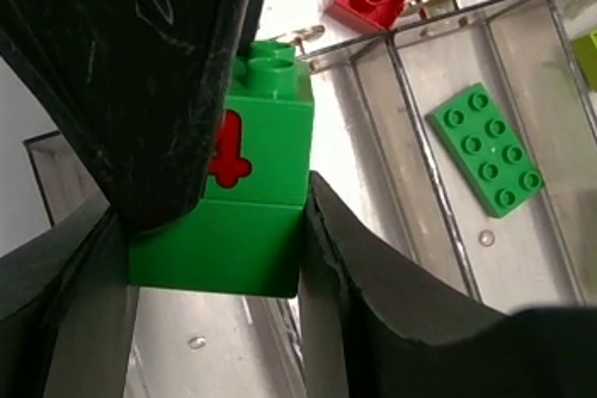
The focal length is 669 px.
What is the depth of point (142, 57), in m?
0.103
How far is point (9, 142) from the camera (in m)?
0.322
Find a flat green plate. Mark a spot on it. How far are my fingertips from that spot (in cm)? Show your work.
Where the fingertips would meet: at (220, 186), depth ≈ 14.9 cm
Flat green plate: at (487, 148), depth ≈ 33.9 cm
Forward = object depth - fingertip depth = 33.9 - 14.9 = 19.0 cm
Right of the fingertips ≈ 12.8 cm
Down from the fingertips ≈ 0.2 cm
Total distance = √(forward² + right² + down²) = √(19.0² + 12.8² + 0.2²) = 22.9 cm
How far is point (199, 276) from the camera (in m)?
0.121
